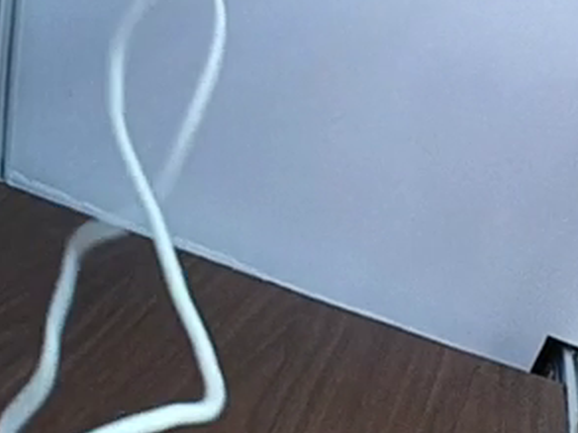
Compared with the point at (111, 323), is the point at (117, 184) closer to the camera? Return JSON. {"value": false}
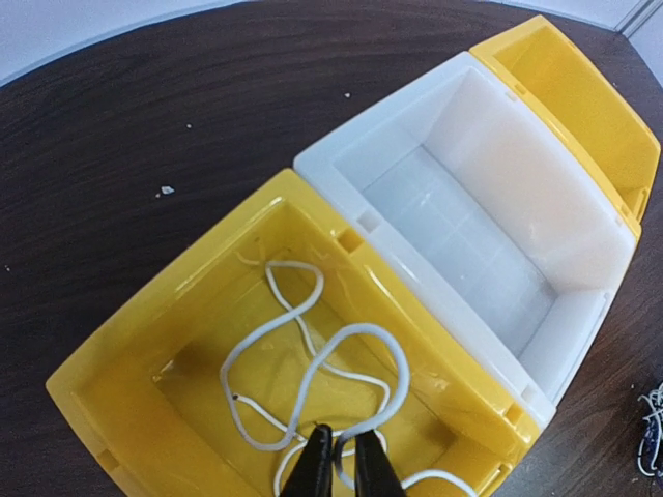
Compared with the point at (385, 461), is the point at (611, 430) closer to the camera? Return JSON. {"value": false}
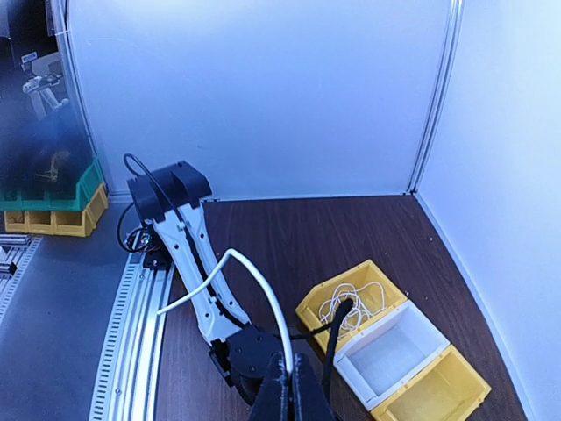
Compared with the point at (160, 402), is the point at (124, 99) closer to the camera? Return JSON. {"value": false}
